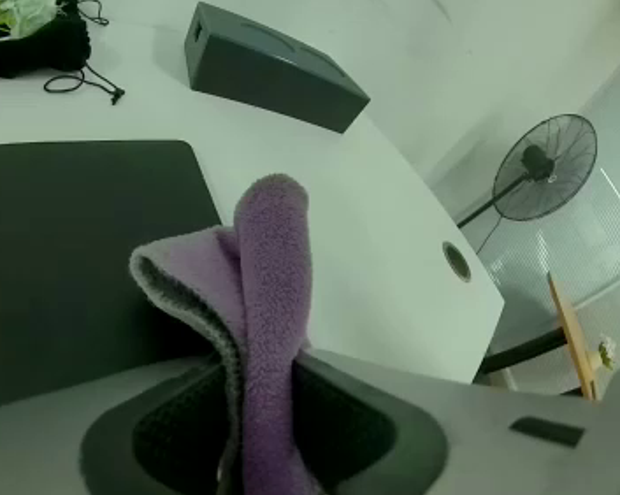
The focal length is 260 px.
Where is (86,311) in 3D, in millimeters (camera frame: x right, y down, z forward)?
(-96, 31, 90)

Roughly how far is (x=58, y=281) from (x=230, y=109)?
251 millimetres

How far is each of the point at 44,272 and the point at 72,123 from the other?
13.4 centimetres

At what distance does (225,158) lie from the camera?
21.6cm

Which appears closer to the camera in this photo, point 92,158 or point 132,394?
point 132,394

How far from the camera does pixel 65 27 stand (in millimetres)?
119

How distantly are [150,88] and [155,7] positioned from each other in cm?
21.1

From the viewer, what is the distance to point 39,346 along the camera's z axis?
0.071 m

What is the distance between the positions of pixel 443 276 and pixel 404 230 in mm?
78

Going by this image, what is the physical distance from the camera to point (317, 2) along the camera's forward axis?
38.7 cm

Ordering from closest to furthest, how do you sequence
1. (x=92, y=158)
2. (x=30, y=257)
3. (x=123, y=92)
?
(x=30, y=257) < (x=92, y=158) < (x=123, y=92)

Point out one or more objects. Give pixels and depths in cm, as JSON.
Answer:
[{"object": "black notebook", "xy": [62, 250], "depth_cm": 9.3}, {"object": "purple cloth", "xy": [266, 286], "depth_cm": 9.5}]

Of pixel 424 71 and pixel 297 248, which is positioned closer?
pixel 297 248

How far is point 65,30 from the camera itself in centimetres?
12.1

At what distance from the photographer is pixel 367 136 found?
469mm

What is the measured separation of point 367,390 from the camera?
72 mm

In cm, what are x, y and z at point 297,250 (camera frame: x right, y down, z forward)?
(-0.4, 0.1, 9.9)

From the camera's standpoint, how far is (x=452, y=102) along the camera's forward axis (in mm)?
997
